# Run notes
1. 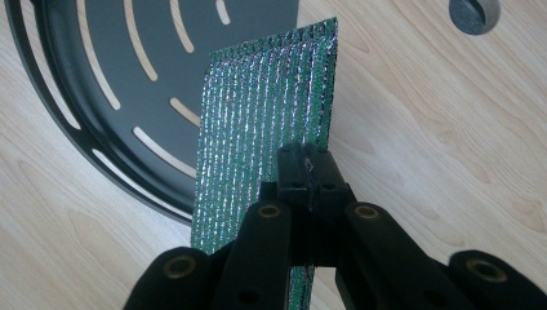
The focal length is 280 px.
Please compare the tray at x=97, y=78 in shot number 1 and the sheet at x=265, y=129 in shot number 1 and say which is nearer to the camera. The sheet.
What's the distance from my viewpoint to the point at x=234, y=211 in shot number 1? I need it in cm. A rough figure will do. 16 centimeters.
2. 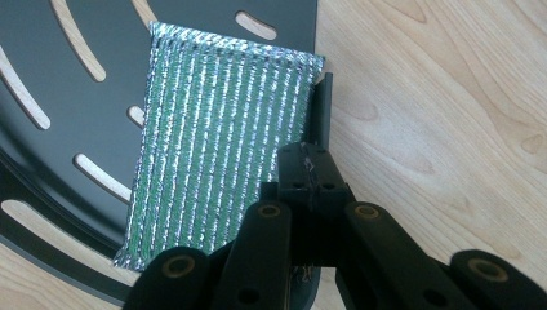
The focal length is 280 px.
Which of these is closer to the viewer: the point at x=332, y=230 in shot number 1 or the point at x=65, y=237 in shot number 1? The point at x=332, y=230 in shot number 1.
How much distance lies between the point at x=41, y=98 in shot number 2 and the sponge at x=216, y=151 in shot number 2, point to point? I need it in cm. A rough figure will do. 10 centimeters.
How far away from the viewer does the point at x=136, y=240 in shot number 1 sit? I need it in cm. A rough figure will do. 24 centimeters.
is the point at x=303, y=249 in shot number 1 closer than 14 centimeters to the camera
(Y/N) Y.
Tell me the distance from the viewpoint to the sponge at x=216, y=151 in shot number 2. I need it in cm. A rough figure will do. 14 centimeters.
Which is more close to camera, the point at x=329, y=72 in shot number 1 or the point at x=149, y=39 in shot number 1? The point at x=329, y=72 in shot number 1.
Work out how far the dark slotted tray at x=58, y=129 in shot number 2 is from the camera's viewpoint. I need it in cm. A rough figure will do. 15 centimeters.
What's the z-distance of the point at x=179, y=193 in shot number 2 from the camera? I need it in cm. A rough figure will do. 14 centimeters.
